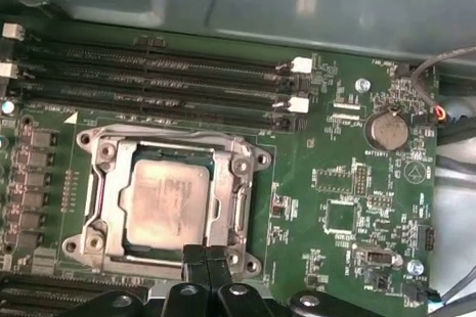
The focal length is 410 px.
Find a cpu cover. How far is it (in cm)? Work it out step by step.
Position in the image: (238, 211)
Opposite edges: (87, 195), (249, 212)
Apparent size = √((249 - 87)² + (212 - 195)²) = 163 px
Physical size ≈ 8.4 cm
Depth = focal length × physical size / apparent size = 410 × 8.4 / 163 = 21.1 cm
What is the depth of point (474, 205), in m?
0.233
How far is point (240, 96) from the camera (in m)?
0.217
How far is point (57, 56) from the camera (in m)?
0.217
